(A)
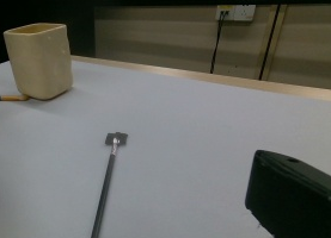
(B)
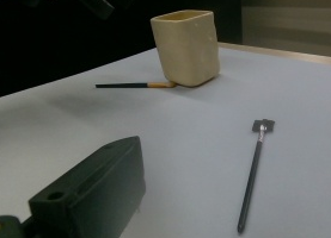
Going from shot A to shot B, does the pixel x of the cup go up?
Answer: yes
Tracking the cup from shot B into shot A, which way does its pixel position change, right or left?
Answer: left
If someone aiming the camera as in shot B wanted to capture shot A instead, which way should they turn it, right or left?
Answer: right
